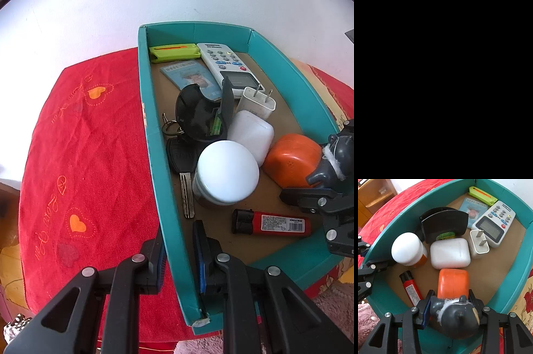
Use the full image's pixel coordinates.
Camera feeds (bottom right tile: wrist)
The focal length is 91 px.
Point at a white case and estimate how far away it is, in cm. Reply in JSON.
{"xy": [450, 253], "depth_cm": 12.0}
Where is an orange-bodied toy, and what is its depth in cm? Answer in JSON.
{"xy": [453, 283], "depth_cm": 9.1}
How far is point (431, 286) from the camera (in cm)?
13.3
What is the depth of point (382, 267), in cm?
10.4
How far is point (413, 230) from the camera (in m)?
0.14
